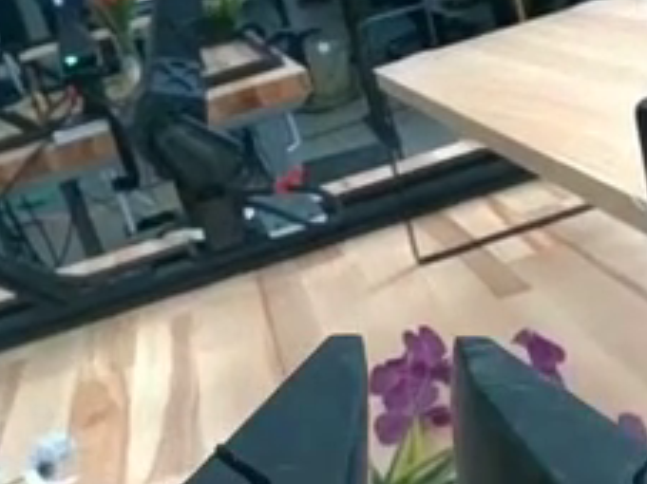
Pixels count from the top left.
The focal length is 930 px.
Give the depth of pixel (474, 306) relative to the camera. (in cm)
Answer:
59.8cm.
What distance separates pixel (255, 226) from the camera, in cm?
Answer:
78.7cm.
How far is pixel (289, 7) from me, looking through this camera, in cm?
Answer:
448.8cm.
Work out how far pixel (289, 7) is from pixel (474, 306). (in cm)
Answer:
407.3cm.
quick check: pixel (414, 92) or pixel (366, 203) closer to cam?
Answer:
Pixel (414, 92).
